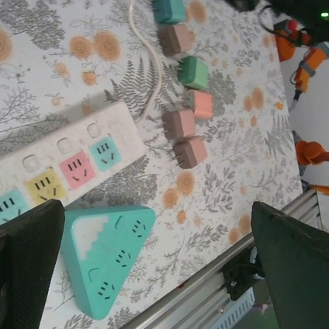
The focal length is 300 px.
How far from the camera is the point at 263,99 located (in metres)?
0.666

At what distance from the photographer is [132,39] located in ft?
1.451

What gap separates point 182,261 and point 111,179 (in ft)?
0.608

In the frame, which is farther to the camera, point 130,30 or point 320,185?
point 320,185

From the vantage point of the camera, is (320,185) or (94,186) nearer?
(94,186)

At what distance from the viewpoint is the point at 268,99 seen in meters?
0.678

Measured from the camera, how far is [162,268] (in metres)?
0.457

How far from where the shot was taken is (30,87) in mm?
342

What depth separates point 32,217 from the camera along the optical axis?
0.376 feet

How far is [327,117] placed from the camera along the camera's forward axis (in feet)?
2.443

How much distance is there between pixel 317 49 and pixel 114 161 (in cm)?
60.2

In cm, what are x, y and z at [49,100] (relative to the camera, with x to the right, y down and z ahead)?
(-13.7, -7.6, 35.7)

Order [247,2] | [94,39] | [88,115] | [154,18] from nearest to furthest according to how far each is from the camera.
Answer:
[88,115] < [94,39] < [247,2] < [154,18]

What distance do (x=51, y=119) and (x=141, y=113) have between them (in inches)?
5.40

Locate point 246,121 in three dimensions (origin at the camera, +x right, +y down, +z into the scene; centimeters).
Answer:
(16.5, -8.7, 62.0)

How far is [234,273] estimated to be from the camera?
1.814 ft

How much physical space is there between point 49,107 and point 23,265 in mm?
287
